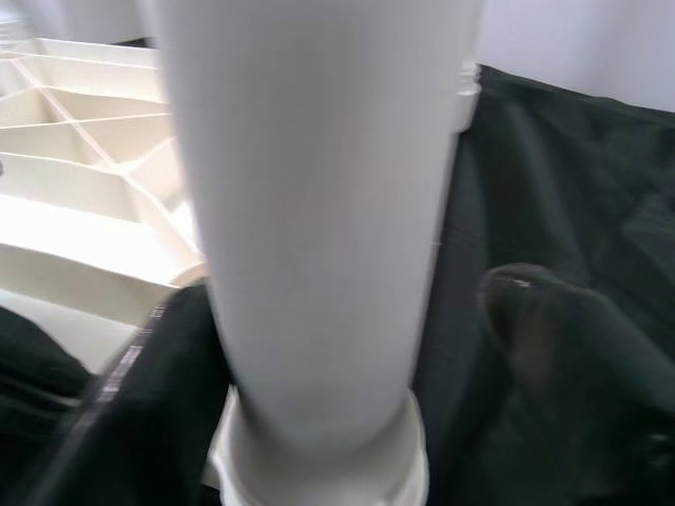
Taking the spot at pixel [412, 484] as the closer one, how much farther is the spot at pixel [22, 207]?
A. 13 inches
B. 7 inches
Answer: B
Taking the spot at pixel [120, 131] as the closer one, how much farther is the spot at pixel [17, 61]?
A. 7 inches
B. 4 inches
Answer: B
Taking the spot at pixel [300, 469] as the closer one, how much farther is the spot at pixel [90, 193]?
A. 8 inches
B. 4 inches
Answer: A
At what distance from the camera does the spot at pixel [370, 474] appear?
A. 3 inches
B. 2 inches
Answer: A
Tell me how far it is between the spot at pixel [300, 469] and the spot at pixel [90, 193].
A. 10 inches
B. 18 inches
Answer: A
